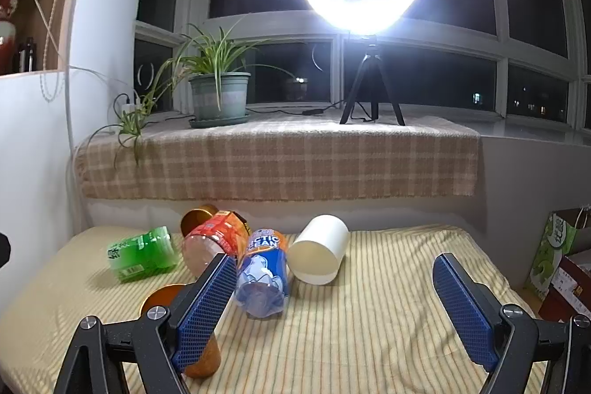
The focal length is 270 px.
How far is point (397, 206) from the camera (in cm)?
52.3
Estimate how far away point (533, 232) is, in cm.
58.8
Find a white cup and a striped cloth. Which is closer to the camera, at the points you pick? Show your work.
White cup: pixel (316, 253), depth ≈ 34.5 cm
Striped cloth: pixel (363, 370), depth ≈ 22.4 cm
Comparison: 22.4 < 34.5
Closer to the camera: striped cloth
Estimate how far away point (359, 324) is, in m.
0.288
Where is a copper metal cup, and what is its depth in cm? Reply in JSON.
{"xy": [206, 366], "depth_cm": 19.7}
